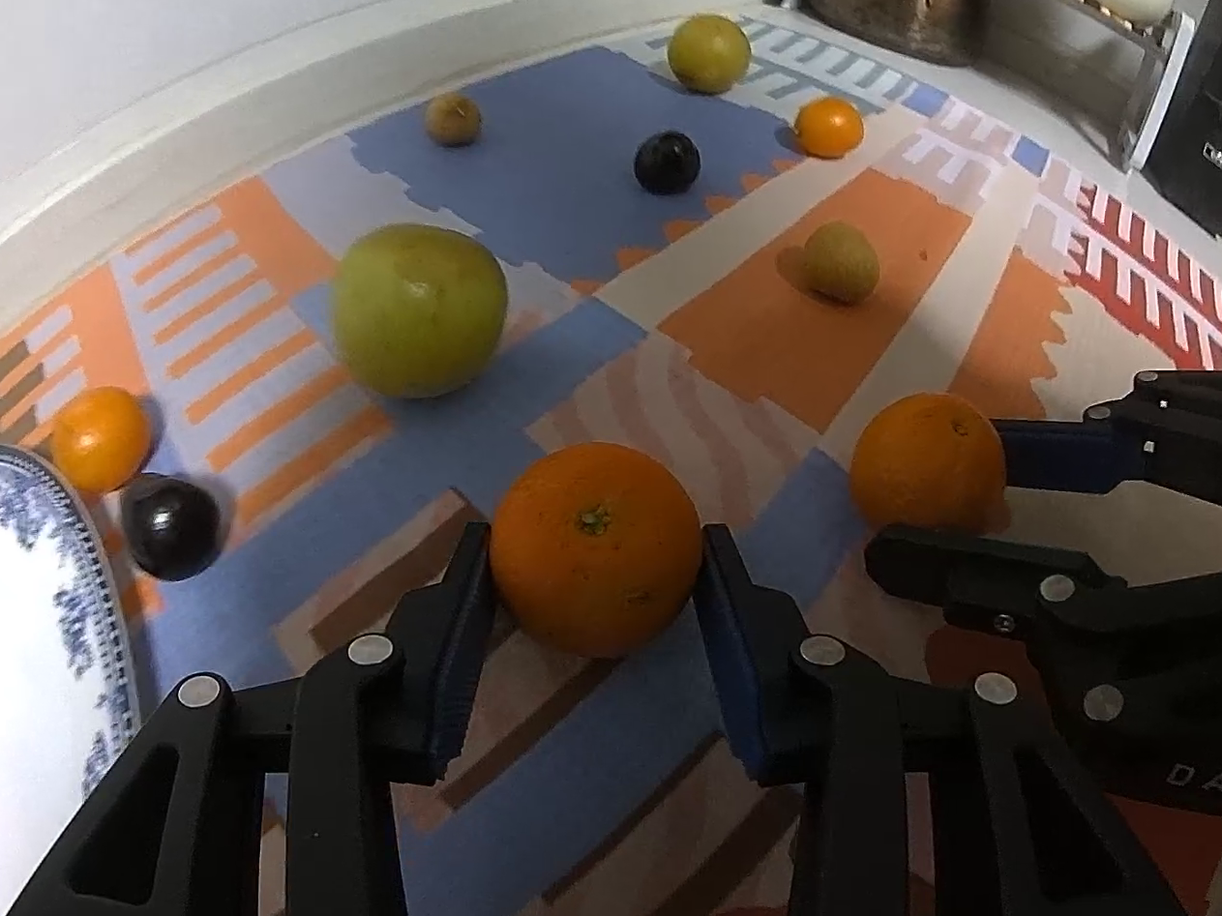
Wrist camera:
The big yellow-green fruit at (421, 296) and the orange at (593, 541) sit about 7.5 centimetres from each other.
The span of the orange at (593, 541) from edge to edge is 3.9 centimetres.
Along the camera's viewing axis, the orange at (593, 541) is 9.9 centimetres out.
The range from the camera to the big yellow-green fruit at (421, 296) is 13.9 centimetres.
